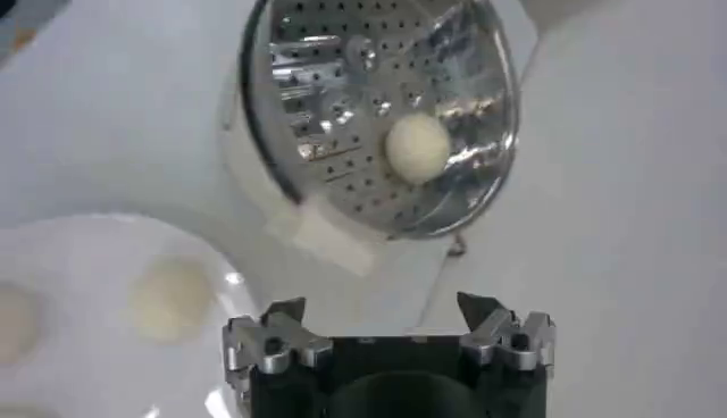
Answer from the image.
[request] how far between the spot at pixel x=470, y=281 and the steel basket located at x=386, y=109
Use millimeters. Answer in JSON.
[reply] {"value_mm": 321}
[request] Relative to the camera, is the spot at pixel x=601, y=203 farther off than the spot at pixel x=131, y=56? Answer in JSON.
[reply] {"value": true}
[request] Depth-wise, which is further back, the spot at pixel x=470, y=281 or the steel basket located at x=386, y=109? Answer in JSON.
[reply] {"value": "spot at pixel x=470, y=281"}
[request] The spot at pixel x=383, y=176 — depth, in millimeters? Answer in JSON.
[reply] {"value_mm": 409}
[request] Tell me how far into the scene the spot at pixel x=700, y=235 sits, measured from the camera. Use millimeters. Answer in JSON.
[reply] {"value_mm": 372}
